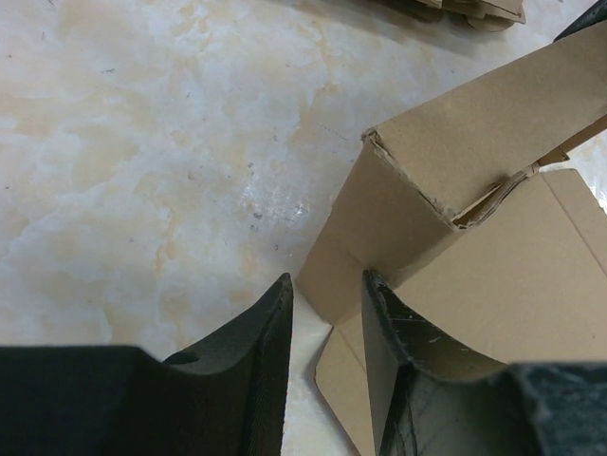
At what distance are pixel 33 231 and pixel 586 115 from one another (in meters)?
0.224

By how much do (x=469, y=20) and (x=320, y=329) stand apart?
0.241 m

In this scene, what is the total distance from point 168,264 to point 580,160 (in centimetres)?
30.5

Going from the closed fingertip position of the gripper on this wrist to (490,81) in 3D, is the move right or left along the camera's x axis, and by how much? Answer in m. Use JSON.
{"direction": "right", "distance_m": 0.045}

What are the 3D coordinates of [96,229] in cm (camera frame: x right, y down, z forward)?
(-9.6, 0.1, 19.6)

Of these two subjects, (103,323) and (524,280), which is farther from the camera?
(524,280)

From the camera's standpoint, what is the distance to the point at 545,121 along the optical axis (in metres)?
0.121

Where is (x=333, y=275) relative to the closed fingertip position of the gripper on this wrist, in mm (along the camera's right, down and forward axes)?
(3, 1, 23)

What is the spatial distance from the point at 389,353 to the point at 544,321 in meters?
0.226

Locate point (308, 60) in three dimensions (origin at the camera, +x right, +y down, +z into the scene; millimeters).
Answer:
(4, -102, 250)

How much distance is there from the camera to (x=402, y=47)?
274 mm

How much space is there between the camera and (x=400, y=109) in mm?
262

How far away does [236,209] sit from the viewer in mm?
216

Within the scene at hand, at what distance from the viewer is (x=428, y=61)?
27.8 centimetres

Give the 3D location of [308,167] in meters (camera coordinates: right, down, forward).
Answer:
(0.003, -0.034, 0.234)

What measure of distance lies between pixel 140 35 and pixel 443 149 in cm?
18.8

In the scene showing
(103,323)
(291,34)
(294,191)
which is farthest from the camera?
(291,34)

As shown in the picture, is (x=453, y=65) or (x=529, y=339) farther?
(x=453, y=65)

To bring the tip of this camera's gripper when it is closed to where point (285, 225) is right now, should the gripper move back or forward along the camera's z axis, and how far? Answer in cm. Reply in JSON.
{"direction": "forward", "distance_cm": 7.3}

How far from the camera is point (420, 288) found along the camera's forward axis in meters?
0.234

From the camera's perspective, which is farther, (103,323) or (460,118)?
(103,323)

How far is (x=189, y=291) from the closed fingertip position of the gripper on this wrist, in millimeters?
84

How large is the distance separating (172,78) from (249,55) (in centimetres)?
4.7

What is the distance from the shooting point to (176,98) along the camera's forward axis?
8.71 inches

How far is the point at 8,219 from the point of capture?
0.612 feet

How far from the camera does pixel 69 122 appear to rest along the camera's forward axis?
20.3 centimetres

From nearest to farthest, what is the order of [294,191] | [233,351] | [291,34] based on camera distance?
[233,351], [294,191], [291,34]
